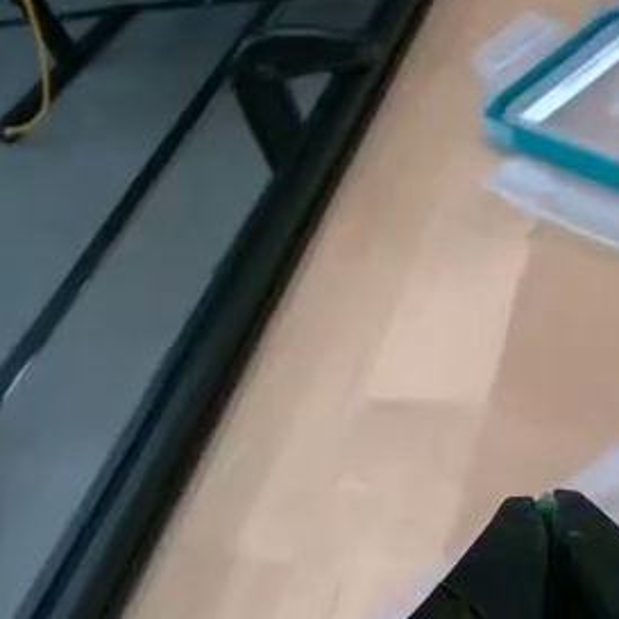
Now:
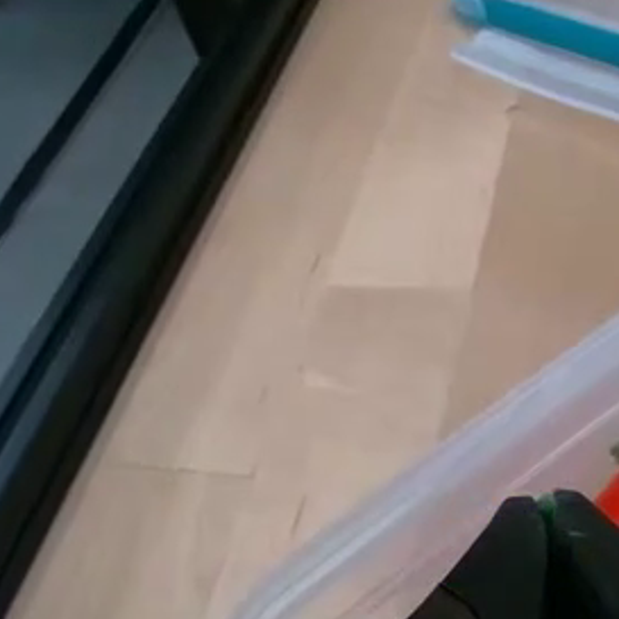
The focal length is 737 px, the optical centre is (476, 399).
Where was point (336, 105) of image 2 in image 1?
[381, 225]
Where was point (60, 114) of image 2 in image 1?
[142, 167]
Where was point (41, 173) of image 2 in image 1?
[123, 222]
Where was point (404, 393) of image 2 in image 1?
[424, 498]
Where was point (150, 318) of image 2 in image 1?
[215, 420]
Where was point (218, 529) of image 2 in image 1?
[263, 613]
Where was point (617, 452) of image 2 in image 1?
hidden
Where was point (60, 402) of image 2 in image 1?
[139, 496]
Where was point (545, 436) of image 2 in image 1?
hidden
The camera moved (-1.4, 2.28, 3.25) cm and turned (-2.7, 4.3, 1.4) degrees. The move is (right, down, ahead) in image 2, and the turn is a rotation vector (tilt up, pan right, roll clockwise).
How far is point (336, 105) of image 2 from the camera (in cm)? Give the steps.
Match in image 1: (381, 225)
Lens distortion: small
Without the rotation = (381, 225) rotated by (2.7, -4.3, -1.4) degrees = (318, 188)
Parallax in y = 188 − 105 = 83 px
Pixels from centre = 188 − 399 = -211 px
Depth = (focal length × move down − pixels from centre × move ahead) ÷ parallax = (737 × 2.28 − (-211) × 3.25) ÷ 83 = (1680.36 − (-685.75)) ÷ 83 = 2366.11 ÷ 83 = 28.5 cm
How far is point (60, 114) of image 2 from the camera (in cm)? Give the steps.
Match in image 1: (142, 167)
Lens distortion: small
Without the rotation = (142, 167) rotated by (2.7, -4.3, -1.4) degrees = (60, 128)
Parallax in y = 128 − 114 = 14 px
Pixels from centre = 128 − 399 = -271 px
Depth = (focal length × move down − pixels from centre × move ahead) ÷ parallax = (737 × 2.28 − (-271) × 3.25) ÷ 14 = (1680.36 − (-880.75)) ÷ 14 = 2561.11 ÷ 14 = 182.9 cm
